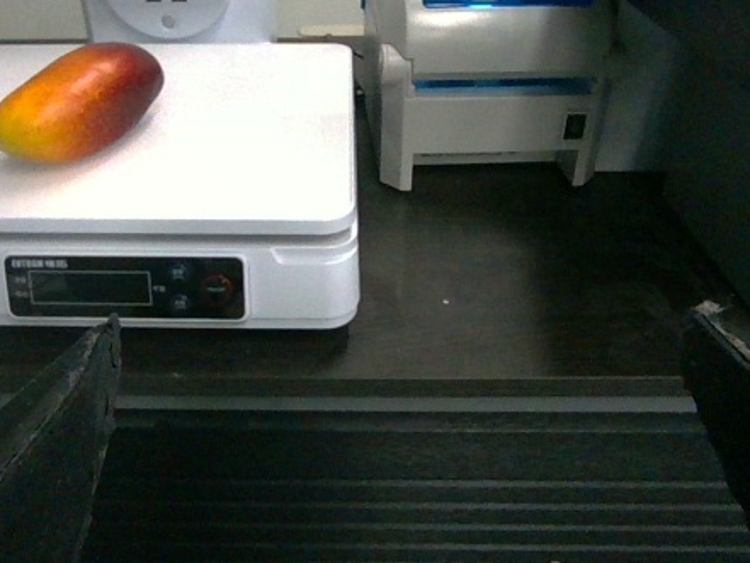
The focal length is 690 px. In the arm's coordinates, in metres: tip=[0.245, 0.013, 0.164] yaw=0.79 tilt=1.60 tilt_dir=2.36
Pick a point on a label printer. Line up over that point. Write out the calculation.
Label printer: at (497, 53)
Going straight down, the gripper lands: below the image
Error right in the image: about 0.103 m
Error up in the image: about 0.409 m
Image right, in the arm's axes = (cos(yaw), sin(yaw)) = (cos(0.79), sin(0.79)) = (0.704, 0.710)
Image up, in the arm's axes = (-sin(yaw), cos(yaw)) = (-0.710, 0.704)
Move = error right * image right + error up * image up = 0.103 * (0.704, 0.710) + 0.409 * (-0.710, 0.704) = (-0.218, 0.361) m
New position = tip + move = (0.245, 0.013) + (-0.218, 0.361) = (0.027, 0.374) m
Distance to move = sqrt((-0.218)^2 + 0.361^2) = 0.422 m
Lined up to begin with (within 0.02 m)? 0.422 >= 0.02, so no
